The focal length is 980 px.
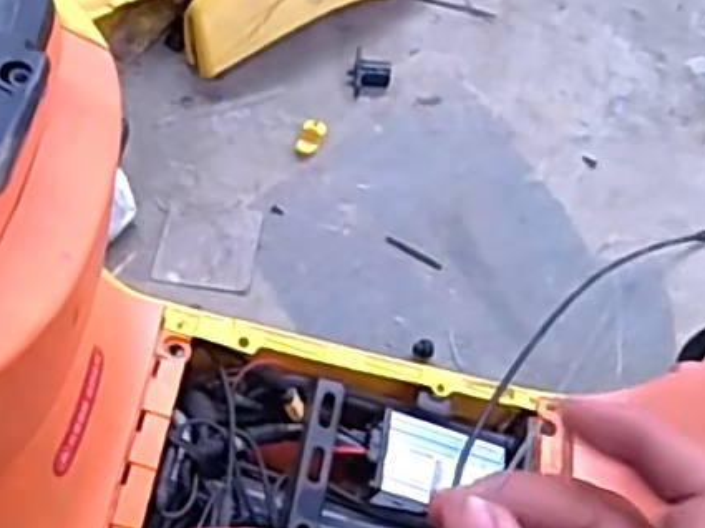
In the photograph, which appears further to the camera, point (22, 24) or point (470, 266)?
point (470, 266)

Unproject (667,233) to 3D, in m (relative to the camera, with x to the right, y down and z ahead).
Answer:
(0.324, -0.031, 1.037)

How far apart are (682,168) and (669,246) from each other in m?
0.10

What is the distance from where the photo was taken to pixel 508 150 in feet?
3.56

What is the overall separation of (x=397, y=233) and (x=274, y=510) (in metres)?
0.40

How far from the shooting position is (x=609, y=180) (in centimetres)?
107.1

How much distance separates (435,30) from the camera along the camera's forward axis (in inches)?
45.75

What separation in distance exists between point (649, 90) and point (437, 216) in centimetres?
30.7

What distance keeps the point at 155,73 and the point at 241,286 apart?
28.9 centimetres

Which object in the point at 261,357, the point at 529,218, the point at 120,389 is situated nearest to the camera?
the point at 120,389

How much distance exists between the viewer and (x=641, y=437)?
0.26 metres

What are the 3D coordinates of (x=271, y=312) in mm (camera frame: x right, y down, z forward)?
(-78, 47, 936)

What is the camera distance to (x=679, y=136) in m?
1.11

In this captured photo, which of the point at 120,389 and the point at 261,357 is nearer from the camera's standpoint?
the point at 120,389

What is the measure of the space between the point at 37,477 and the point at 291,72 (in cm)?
66.3

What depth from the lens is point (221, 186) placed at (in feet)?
3.33

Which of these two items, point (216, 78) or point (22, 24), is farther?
point (216, 78)

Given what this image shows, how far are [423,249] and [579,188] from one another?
18.9 centimetres

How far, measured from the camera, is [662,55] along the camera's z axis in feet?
3.82

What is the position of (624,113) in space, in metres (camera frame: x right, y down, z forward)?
(0.302, -0.166, 1.124)

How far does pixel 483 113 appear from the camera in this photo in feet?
3.64

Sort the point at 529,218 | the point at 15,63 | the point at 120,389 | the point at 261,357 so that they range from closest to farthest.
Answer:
the point at 15,63 → the point at 120,389 → the point at 261,357 → the point at 529,218

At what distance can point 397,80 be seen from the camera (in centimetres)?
111.1
